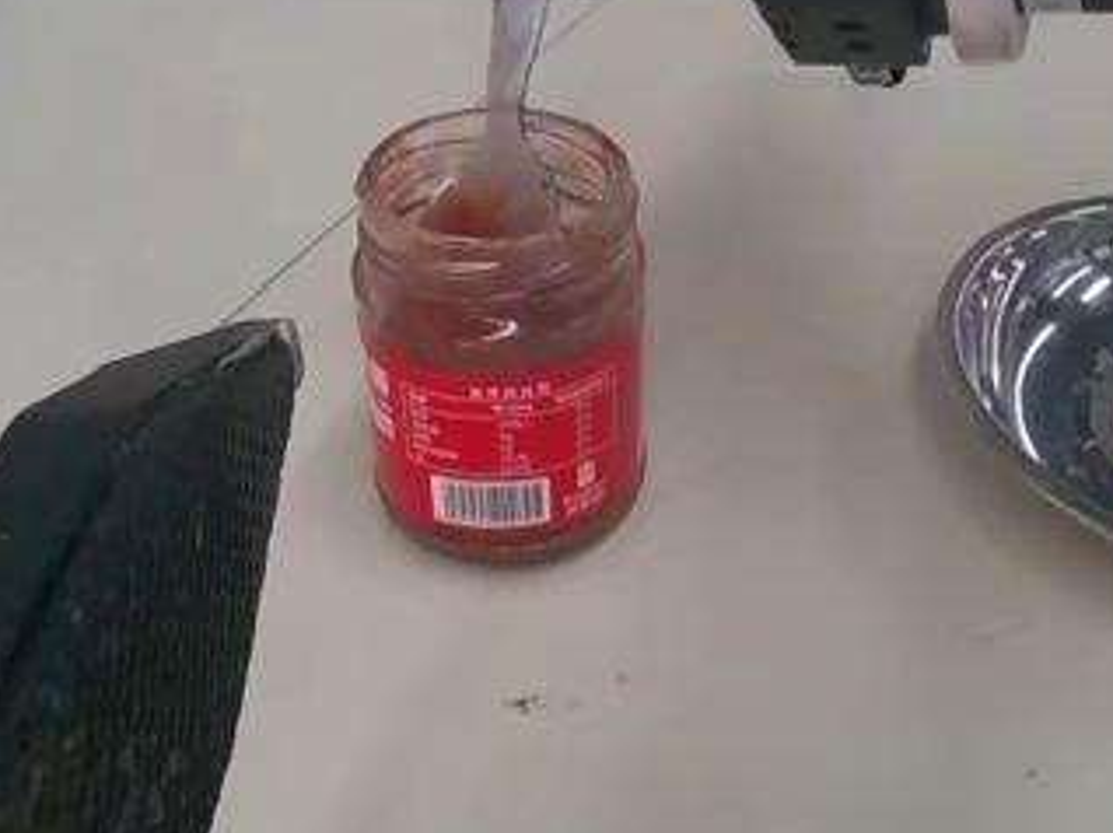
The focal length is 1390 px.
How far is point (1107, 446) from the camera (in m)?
0.31
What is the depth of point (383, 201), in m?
0.25
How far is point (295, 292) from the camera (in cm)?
35.4
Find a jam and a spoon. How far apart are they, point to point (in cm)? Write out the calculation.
Jam: at (498, 337), depth ~ 24.6 cm
Spoon: at (512, 110), depth ~ 26.8 cm
Offset across the image ~ 4.2 cm
Depth offset = 26.8 - 24.6 = 2.2 cm
Distance = sqrt(offset across the image**2 + depth offset**2) = sqrt(4.2**2 + 2.2**2) = 4.7 cm
